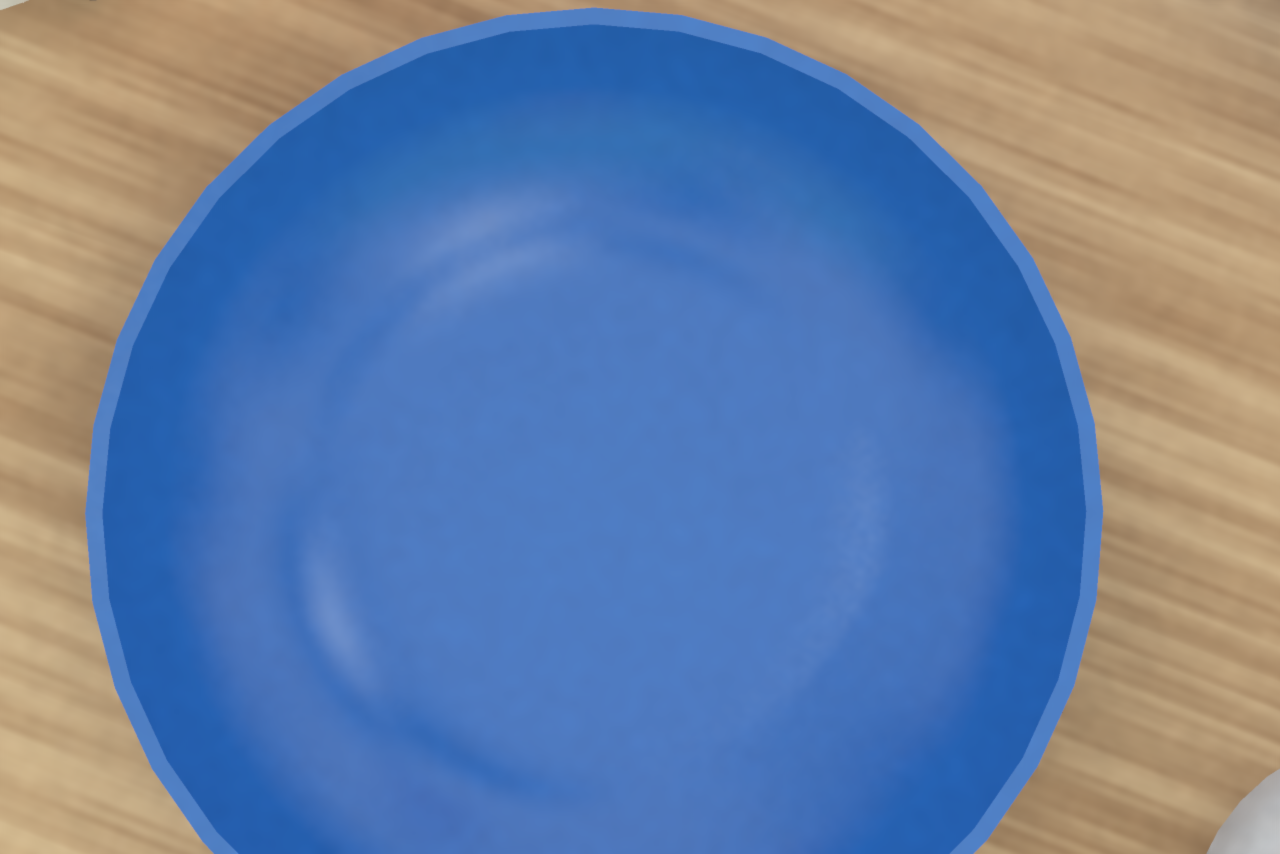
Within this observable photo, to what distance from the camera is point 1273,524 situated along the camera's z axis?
0.608m

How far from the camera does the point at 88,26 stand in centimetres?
61.1

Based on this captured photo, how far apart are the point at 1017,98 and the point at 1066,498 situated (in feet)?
0.277

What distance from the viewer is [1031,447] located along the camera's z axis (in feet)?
1.907

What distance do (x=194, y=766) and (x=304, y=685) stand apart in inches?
1.25

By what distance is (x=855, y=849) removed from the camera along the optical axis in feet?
1.906

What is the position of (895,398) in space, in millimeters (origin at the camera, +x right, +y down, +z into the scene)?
(47, -5, 599)

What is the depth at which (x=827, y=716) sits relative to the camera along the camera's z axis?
1.960 ft

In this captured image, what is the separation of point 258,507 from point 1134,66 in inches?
7.29

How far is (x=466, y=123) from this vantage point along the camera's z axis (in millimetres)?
589

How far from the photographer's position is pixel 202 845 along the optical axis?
1.980 feet

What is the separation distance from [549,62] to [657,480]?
0.081m

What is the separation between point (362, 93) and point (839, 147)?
8.6 cm

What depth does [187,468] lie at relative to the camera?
0.585 meters

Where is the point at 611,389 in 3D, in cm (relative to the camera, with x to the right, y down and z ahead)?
(-0.5, -0.7, 60.5)

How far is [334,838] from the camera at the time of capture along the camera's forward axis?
1.909 ft

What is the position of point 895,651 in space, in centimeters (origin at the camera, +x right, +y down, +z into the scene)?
(4.7, 4.1, 59.6)
